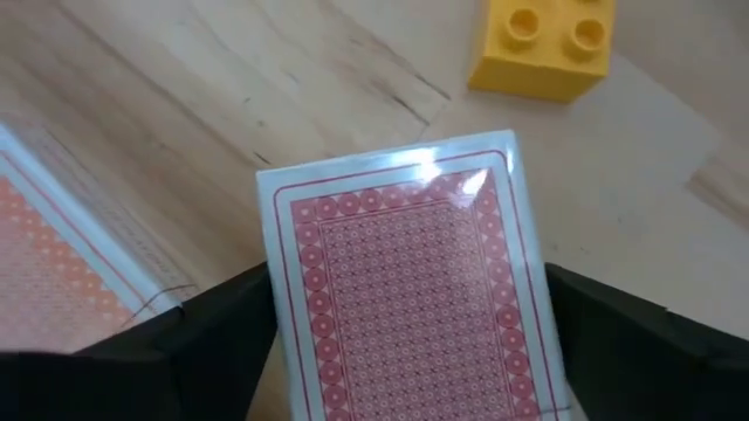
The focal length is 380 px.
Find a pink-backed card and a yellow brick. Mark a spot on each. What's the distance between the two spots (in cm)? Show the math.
Pink-backed card: pixel (406, 263), depth ≈ 7.9 cm
Yellow brick: pixel (542, 52), depth ≈ 8.6 cm
Offset across the image ≈ 5.7 cm
Depth offset = 8.6 - 7.9 = 0.7 cm
Straight-line distance = √(offset across the image² + depth offset²) = √(5.7² + 0.7²) = 5.7 cm
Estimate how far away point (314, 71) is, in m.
0.099
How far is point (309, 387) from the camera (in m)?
0.078
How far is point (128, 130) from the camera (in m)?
0.098
